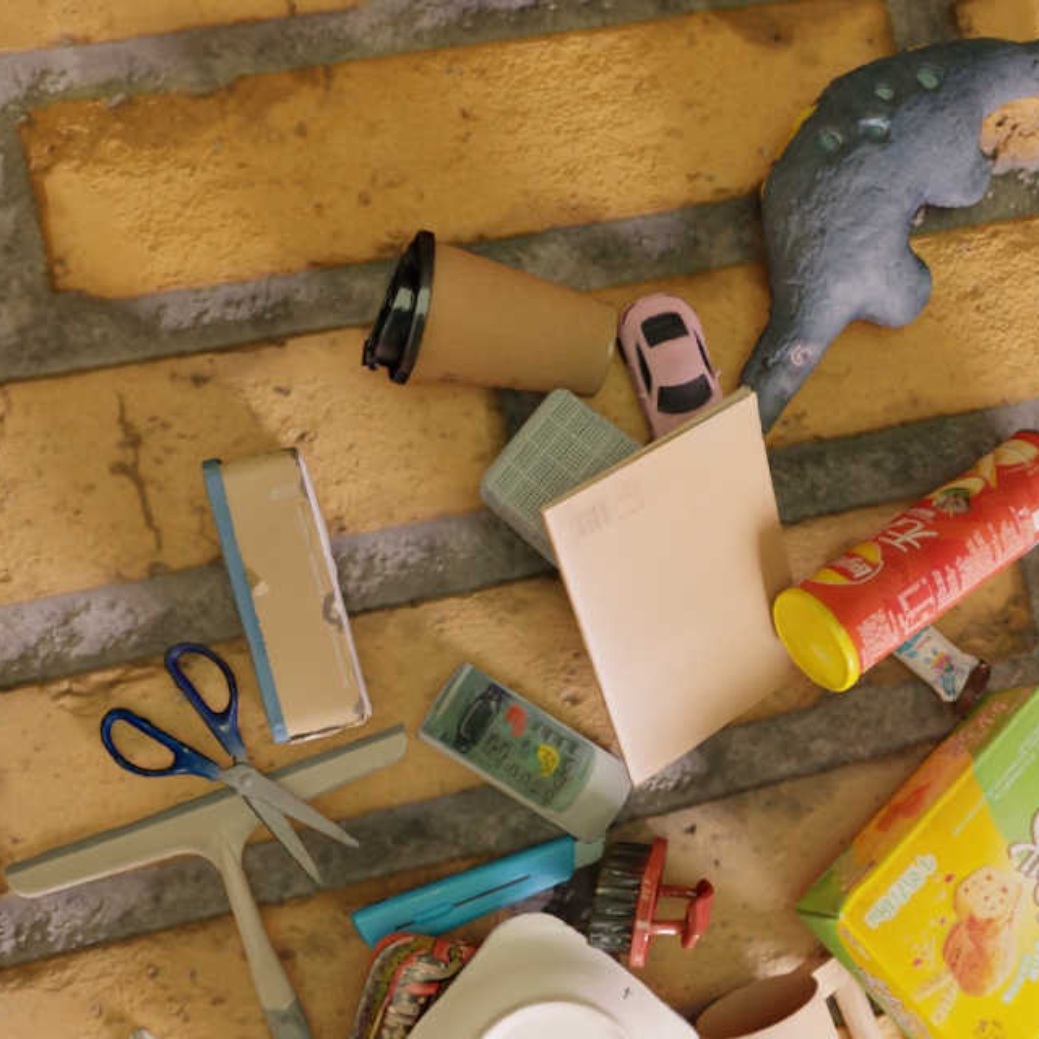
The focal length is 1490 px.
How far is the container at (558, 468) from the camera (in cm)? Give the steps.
Edges: (599, 412), (511, 529)
Actual size parallel to the image plane: about 9.0 cm
Size in pixels = sqrt((599 - 511)^2 + (529 - 412)^2) = 146 px
Depth = focal length * actual size / size in pixels = 1490 * 9.0 / 146 = 91.8 cm
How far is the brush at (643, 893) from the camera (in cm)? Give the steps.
Edges: (592, 900), (714, 899)
Actual size parallel to the image plane: about 7.3 cm
Size in pixels = sqrt((714 - 592)^2 + (900 - 899)^2) = 122 px
Depth = focal length * actual size / size in pixels = 1490 * 7.3 / 122 = 89.2 cm
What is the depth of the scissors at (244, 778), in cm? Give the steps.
Edges: (165, 654), (358, 846)
Actual size parallel to the image plane: about 16.3 cm
Size in pixels = sqrt((358 - 165)^2 + (846 - 654)^2) = 272 px
Depth = focal length * actual size / size in pixels = 1490 * 16.3 / 272 = 89.3 cm
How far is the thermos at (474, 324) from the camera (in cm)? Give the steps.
Edges: (384, 296), (603, 383)
Actual size parallel to the image plane: about 14.4 cm
Size in pixels = sqrt((603 - 384)^2 + (383 - 296)^2) = 236 px
Depth = focal length * actual size / size in pixels = 1490 * 14.4 / 236 = 90.9 cm
